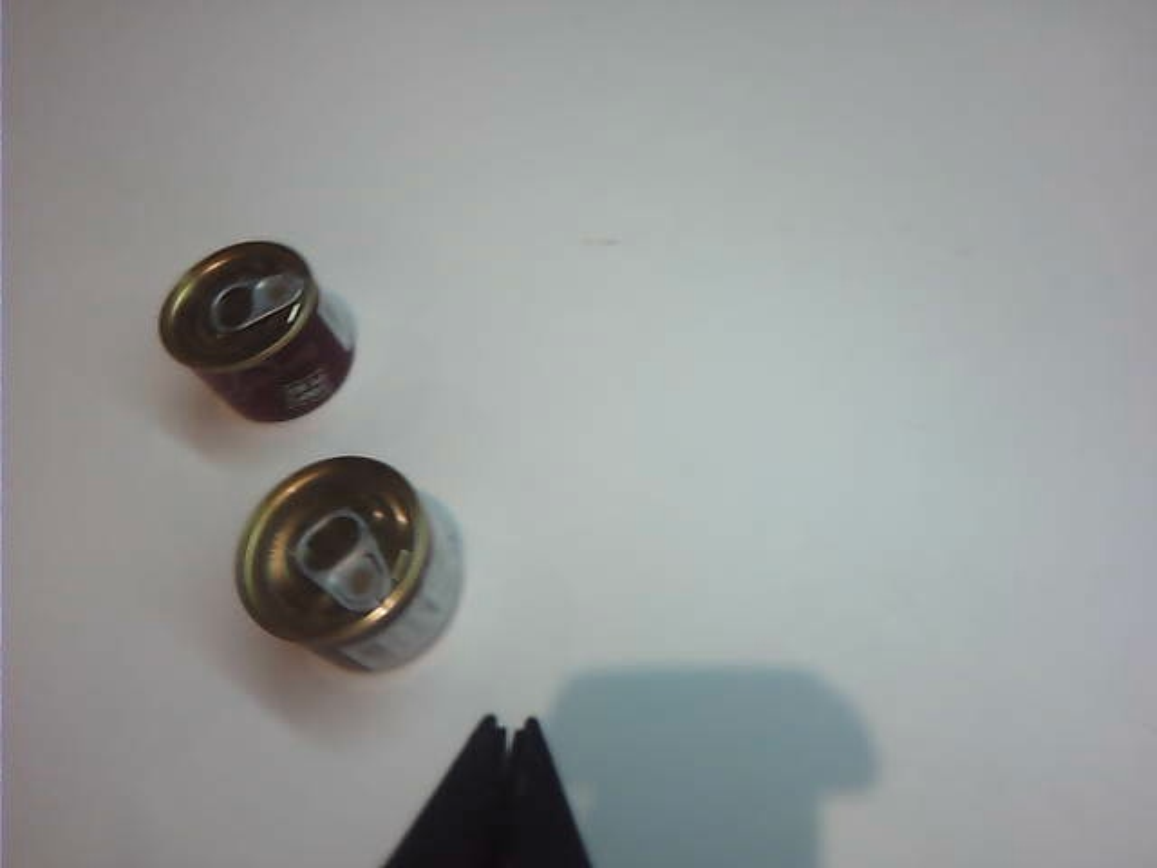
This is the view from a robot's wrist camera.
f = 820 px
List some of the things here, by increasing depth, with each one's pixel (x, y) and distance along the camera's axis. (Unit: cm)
small metal can: [346, 561], 22.7 cm
small metal can: [252, 320], 27.7 cm

